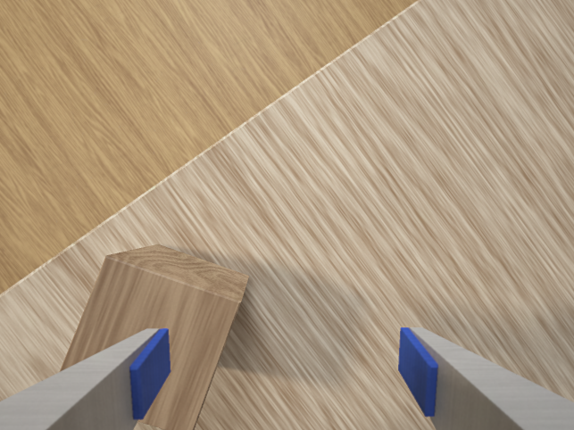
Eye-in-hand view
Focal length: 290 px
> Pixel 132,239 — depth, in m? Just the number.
0.170
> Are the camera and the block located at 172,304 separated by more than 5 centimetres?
yes
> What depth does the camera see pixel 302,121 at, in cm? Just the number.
17.9
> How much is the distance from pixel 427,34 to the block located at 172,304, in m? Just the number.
0.219
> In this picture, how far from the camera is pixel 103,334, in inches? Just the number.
4.5
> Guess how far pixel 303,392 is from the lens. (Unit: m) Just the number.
0.176
